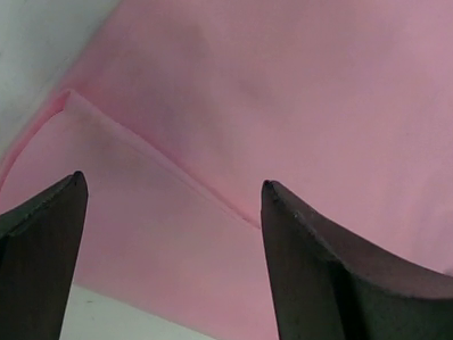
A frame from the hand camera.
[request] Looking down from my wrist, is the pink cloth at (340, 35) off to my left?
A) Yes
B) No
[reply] B
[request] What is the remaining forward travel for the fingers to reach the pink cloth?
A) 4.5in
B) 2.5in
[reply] A
